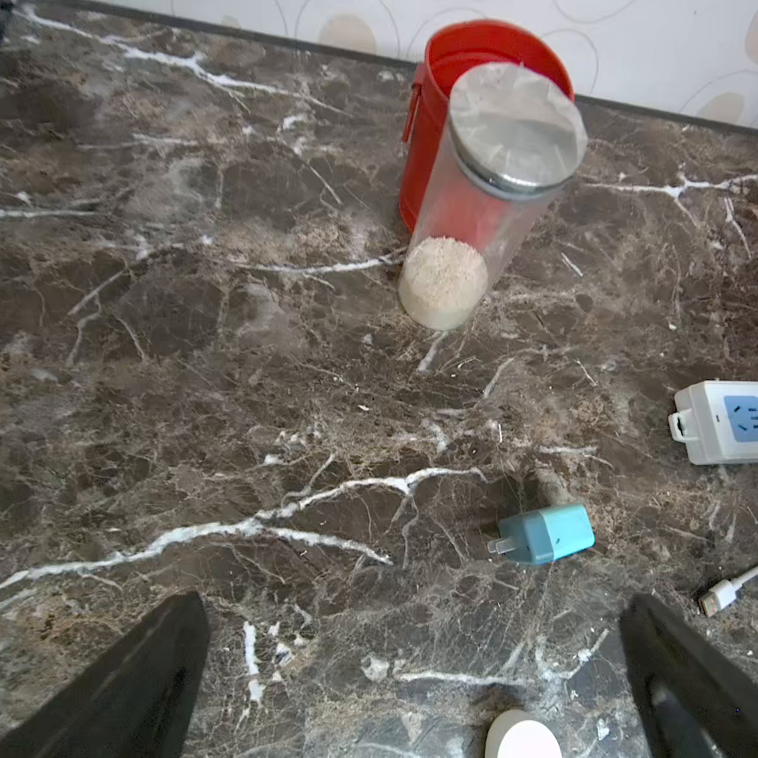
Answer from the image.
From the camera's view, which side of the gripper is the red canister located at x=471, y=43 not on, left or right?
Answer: left
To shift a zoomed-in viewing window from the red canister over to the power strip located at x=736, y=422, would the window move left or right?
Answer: right
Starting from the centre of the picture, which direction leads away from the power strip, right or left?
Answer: left
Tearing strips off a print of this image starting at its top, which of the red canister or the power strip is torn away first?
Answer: the red canister
